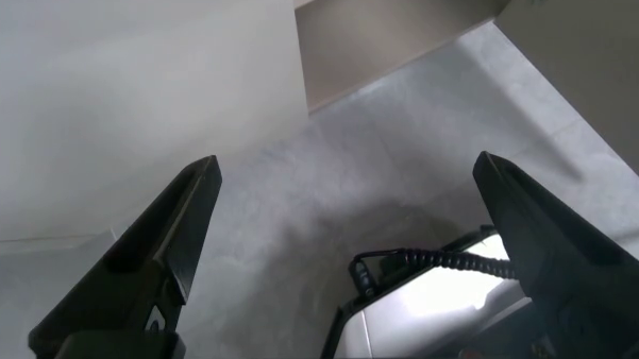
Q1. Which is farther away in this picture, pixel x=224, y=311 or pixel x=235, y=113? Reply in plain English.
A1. Pixel x=224, y=311, it's more distant.

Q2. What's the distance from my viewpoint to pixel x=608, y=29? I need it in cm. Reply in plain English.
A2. It's roughly 42.8 centimetres from the lens.

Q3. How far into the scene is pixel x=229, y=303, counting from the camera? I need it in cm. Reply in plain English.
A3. Roughly 64.4 centimetres from the viewpoint.

